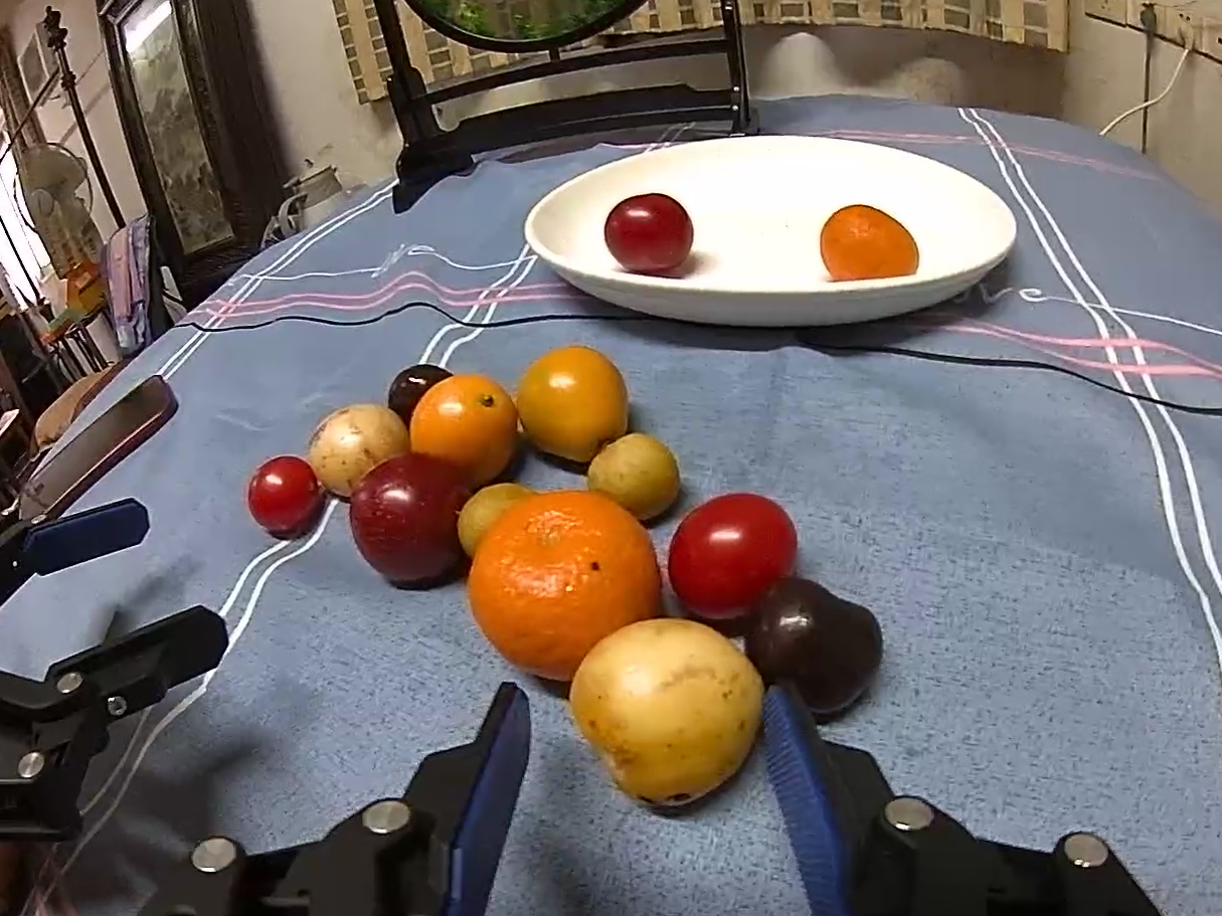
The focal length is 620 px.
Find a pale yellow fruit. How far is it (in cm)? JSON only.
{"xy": [667, 699], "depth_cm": 10.8}
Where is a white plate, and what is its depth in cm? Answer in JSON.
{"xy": [756, 199], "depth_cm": 34.4}
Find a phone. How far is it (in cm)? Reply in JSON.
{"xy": [147, 408], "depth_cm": 32.4}
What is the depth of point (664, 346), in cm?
24.2
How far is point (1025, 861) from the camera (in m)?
0.067
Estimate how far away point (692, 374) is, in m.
0.228
